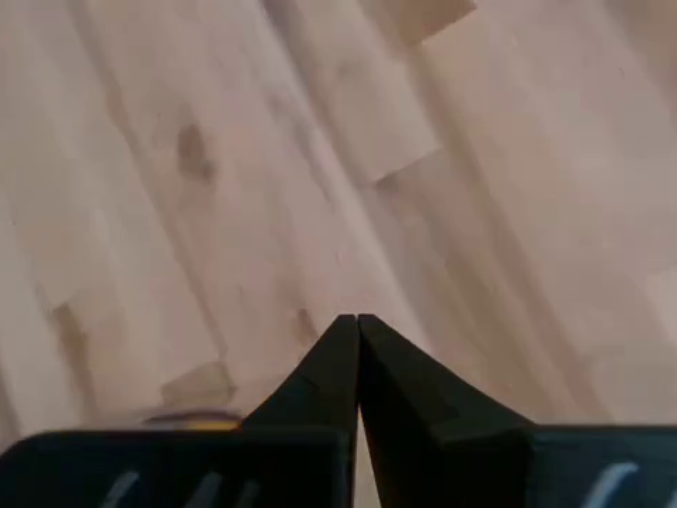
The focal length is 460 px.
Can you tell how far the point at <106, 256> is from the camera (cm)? Somewhere near 23.7cm.
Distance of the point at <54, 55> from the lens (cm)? The point at <54, 55> sits about 25.3cm away.
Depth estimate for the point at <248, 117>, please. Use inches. Around 9.0in.
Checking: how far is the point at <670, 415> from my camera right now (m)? Around 0.185m.
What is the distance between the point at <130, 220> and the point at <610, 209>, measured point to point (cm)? Straight line: 22.6cm.
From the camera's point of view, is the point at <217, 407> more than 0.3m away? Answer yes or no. No.
